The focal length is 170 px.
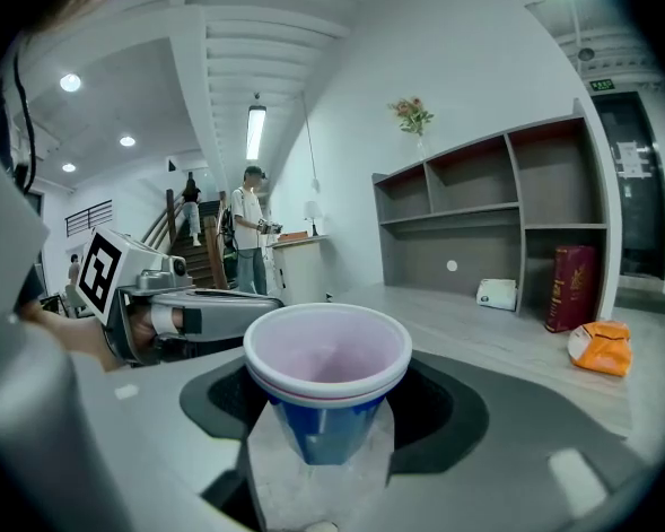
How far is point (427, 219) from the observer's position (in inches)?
27.77

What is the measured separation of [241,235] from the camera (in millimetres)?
1526

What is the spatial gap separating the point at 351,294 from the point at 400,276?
31.3 centimetres

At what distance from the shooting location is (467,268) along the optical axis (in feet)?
1.985

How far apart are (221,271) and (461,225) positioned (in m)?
2.511

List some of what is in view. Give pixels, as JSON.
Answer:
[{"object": "cup", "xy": [327, 376]}]

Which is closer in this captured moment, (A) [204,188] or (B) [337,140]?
(B) [337,140]

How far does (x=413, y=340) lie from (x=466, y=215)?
0.529 metres

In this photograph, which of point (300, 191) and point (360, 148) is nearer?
point (360, 148)

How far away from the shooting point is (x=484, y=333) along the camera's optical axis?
35.3 cm

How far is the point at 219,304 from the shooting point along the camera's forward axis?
11.3 cm

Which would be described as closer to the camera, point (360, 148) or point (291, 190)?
point (360, 148)

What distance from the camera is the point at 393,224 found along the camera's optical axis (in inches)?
32.77

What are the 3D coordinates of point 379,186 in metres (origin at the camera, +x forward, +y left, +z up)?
(0.844, -0.252, 0.421)

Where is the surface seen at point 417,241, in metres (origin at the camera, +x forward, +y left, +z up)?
(0.814, -0.431, 0.127)

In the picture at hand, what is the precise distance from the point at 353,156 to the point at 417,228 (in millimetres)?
738

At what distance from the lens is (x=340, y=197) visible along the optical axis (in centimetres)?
137.8

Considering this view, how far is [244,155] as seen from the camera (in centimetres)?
267.0
